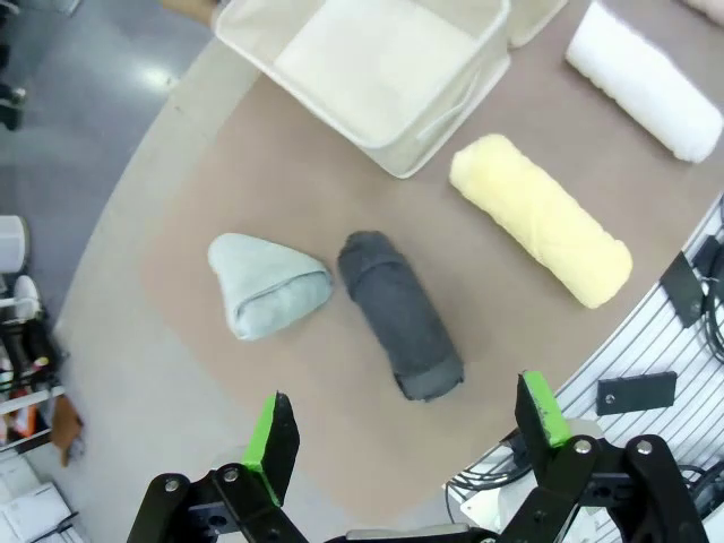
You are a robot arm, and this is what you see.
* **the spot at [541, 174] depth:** 393mm
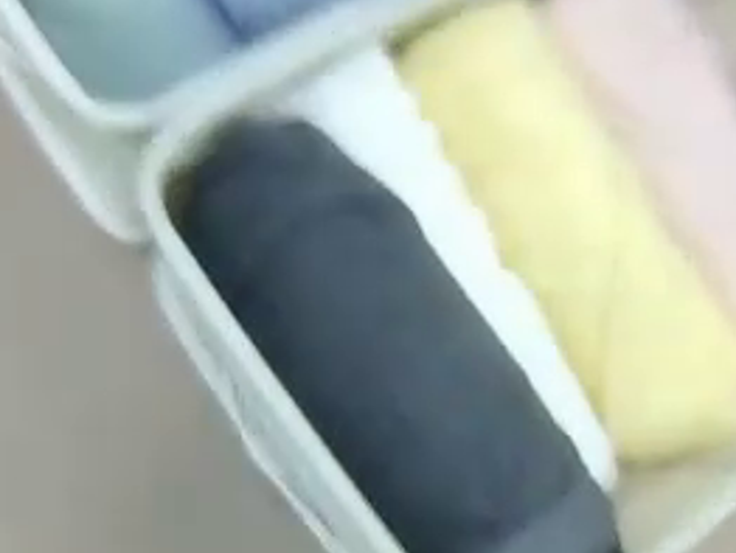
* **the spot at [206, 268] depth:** 346mm
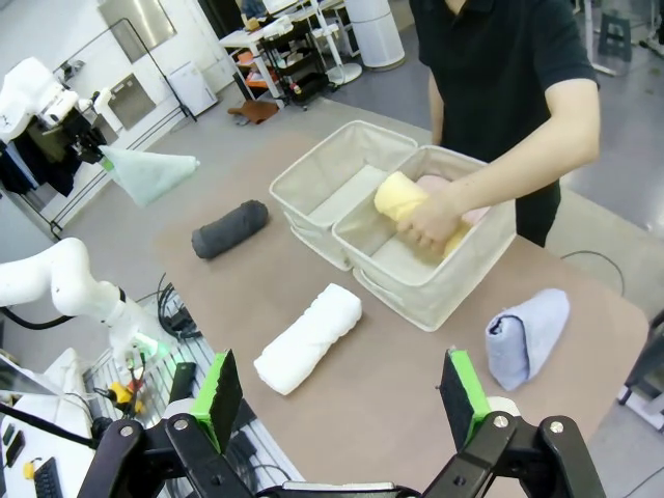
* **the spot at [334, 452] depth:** 566mm
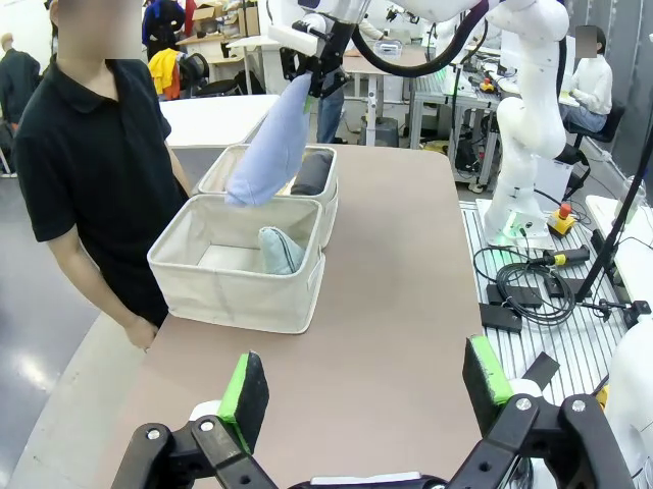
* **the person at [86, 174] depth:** 583mm
